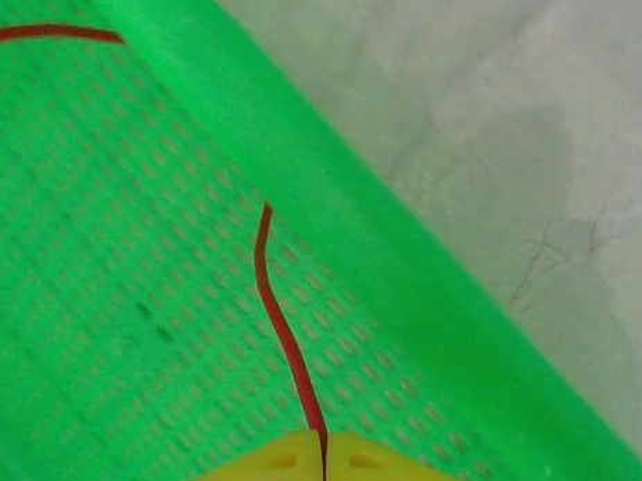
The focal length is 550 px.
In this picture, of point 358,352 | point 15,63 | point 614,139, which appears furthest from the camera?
point 15,63

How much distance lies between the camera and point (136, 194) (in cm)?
19.7

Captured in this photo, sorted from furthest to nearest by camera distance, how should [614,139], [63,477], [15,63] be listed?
[63,477]
[15,63]
[614,139]

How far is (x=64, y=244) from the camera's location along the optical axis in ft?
0.695

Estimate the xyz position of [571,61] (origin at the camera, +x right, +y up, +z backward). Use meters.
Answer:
(0.069, 0.049, -0.152)

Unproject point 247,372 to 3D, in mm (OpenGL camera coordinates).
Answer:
(-26, -47, -195)

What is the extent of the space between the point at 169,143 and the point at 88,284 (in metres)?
0.068

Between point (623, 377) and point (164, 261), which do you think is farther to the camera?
point (164, 261)

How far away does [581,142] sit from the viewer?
0.154m

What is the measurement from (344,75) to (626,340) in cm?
11.5

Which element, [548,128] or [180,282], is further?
[180,282]

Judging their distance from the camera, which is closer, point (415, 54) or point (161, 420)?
point (415, 54)

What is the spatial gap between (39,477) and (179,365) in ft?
0.321

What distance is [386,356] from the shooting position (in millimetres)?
177

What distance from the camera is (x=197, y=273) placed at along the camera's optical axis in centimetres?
19.5

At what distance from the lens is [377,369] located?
17.8 cm

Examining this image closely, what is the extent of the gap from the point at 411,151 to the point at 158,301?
0.107m

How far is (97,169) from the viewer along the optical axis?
0.660 ft

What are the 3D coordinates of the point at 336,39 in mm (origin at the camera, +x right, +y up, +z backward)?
(5, 62, -170)

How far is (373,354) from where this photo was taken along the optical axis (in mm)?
178

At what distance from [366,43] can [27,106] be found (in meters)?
0.133

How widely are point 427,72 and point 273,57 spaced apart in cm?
5.0

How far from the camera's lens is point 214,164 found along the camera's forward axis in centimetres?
18.5
